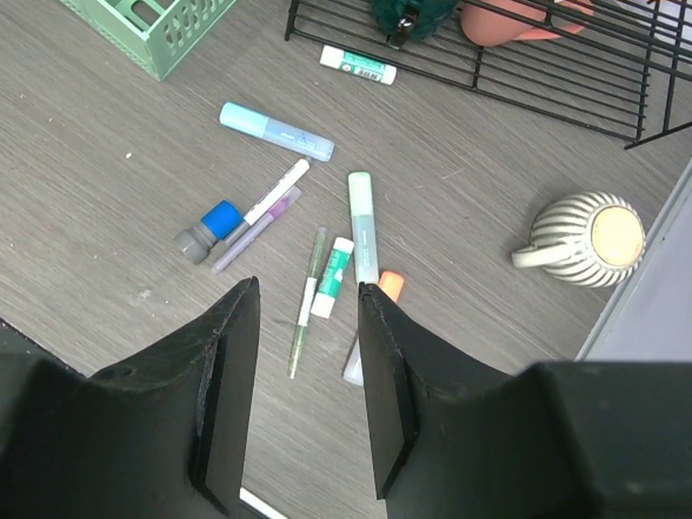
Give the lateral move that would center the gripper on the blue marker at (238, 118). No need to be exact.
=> 8 cm left
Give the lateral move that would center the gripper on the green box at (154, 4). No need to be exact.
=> 16 cm left
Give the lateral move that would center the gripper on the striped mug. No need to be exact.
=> 27 cm right
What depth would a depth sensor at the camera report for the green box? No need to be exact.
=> approx. 46 cm
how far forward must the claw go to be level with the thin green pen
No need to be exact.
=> approx. 20 cm
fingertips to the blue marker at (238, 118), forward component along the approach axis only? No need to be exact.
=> approx. 30 cm
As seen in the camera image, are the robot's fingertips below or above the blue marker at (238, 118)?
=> below
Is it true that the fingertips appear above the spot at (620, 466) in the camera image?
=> yes
